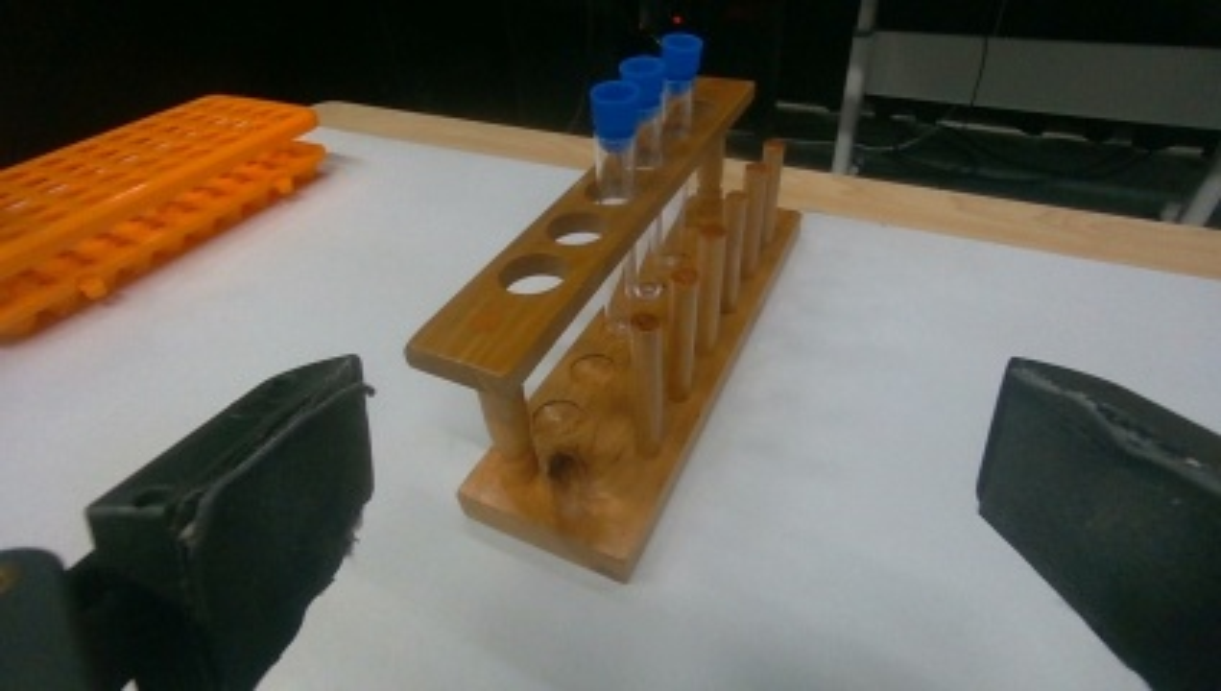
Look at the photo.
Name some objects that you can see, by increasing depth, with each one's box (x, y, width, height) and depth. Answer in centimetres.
blue-capped test tube: [590, 81, 49, 123]; 20.2 cm
blue-capped test tube: [619, 55, 46, 115]; 22.5 cm
wooden test tube rack: [406, 78, 395, 504]; 22.6 cm
blue-capped test tube: [662, 32, 41, 106]; 24.4 cm
orange plastic rack: [0, 95, 325, 245]; 34.8 cm

